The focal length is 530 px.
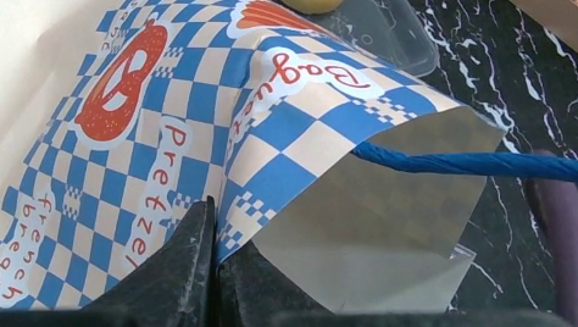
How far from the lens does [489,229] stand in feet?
1.581

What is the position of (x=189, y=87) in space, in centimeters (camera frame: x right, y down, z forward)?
(-3.1, -2.4, 16.2)

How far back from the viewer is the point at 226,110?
150mm

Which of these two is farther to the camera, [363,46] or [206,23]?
[363,46]

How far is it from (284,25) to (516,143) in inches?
16.62

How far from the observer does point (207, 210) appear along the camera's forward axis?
0.434 feet

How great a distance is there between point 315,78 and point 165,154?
5.7cm

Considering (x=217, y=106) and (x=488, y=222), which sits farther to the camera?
(x=488, y=222)

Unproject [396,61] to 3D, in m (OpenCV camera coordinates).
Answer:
(0.102, -0.098, 0.520)

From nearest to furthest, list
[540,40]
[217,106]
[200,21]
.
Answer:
[217,106] < [200,21] < [540,40]

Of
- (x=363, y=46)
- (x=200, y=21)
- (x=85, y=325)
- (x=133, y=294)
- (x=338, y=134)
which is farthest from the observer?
(x=363, y=46)

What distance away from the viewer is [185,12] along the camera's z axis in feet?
0.603

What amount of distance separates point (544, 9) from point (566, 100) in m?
0.100

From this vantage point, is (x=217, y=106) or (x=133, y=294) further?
(x=217, y=106)

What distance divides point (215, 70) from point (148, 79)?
34mm

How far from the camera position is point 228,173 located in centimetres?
12.7

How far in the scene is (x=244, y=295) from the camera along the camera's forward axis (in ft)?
0.268

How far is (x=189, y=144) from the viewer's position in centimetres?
15.8

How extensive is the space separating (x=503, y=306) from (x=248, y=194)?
0.404m

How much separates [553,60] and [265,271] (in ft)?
1.890

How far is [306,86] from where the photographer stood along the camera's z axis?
13.4 centimetres

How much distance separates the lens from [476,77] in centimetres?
54.3

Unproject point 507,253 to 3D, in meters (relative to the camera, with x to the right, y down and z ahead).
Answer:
(0.185, 0.076, 0.479)
